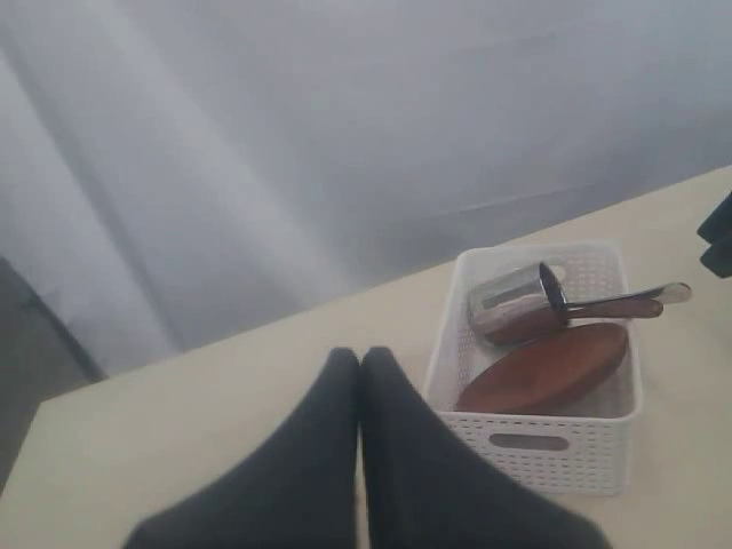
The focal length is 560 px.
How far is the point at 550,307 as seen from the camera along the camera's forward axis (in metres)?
0.510

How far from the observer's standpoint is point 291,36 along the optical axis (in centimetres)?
83.0

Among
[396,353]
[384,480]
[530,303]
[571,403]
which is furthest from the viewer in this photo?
[396,353]

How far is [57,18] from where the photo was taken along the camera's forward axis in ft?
2.464

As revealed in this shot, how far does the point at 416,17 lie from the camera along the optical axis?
0.849m

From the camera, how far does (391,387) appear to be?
0.098m

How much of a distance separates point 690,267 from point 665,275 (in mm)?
28

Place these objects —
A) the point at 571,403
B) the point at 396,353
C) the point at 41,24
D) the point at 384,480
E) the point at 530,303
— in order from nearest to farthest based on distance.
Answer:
1. the point at 384,480
2. the point at 571,403
3. the point at 530,303
4. the point at 396,353
5. the point at 41,24

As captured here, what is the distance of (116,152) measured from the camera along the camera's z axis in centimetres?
84.3

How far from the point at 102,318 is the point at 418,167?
1.937 feet

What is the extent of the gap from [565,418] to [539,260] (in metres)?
0.222

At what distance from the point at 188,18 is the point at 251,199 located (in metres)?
0.282

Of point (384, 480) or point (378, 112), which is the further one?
point (378, 112)

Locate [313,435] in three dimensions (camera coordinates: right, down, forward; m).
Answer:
(-0.007, 0.026, 0.081)

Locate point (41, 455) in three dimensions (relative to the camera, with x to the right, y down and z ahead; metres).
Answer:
(-0.346, 0.220, 0.609)

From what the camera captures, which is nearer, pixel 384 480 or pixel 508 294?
pixel 384 480

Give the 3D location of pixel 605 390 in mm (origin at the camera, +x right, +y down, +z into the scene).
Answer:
(181, 105, 427)

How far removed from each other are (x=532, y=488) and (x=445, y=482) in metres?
0.405

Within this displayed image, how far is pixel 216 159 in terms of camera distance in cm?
88.8

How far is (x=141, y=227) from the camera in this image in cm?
90.1

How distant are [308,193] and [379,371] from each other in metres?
0.863

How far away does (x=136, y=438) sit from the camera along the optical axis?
1.953 ft

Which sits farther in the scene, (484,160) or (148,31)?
(484,160)
